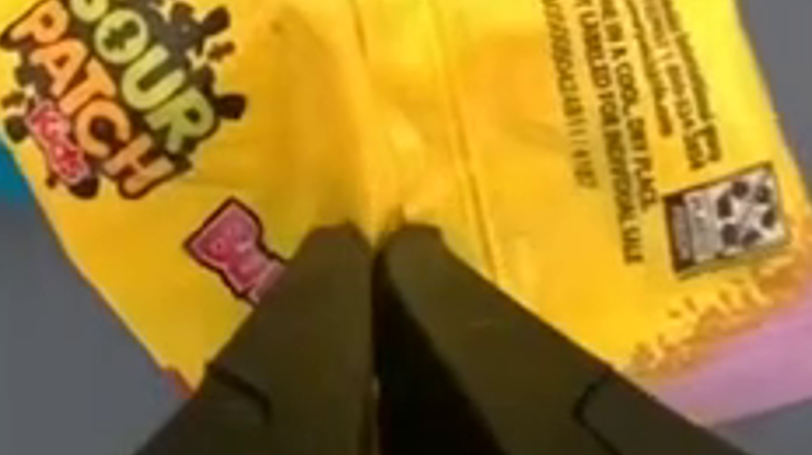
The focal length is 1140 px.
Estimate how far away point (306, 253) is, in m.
0.098
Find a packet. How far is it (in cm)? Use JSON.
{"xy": [488, 71], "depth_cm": 11.0}
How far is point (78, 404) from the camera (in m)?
0.170
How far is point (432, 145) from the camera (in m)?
0.108
